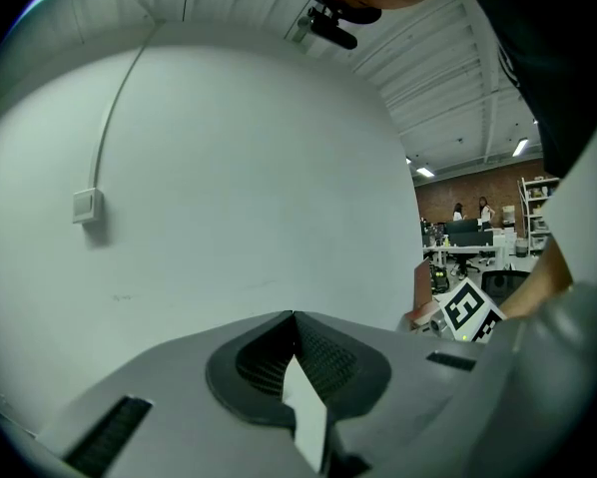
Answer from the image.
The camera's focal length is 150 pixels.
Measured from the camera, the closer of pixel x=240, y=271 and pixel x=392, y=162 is pixel x=240, y=271.
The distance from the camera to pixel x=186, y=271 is 34.2 cm.
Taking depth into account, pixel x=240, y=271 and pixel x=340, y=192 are 52.5 cm apart.
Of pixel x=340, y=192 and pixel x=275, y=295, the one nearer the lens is pixel x=275, y=295.
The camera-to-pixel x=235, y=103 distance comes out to 42.8 cm.
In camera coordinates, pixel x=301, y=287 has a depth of 51.6 cm.
